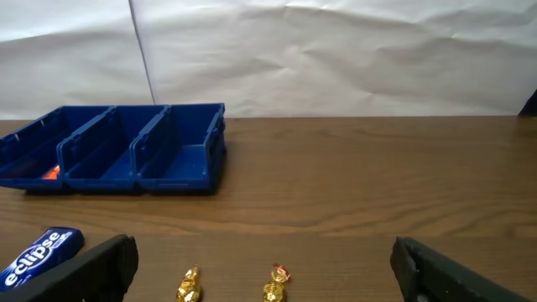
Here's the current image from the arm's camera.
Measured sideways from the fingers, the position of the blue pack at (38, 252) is 23.3 cm left.
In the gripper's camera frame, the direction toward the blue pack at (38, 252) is down.
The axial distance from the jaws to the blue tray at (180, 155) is 33.9 cm.
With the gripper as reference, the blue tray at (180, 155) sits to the left.
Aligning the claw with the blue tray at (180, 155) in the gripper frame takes 15.5 cm left and 15.4 cm down.
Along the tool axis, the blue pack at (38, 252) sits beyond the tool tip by 11.7 cm.
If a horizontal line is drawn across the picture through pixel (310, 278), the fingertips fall above it.
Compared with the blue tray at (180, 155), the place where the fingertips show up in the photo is lower.
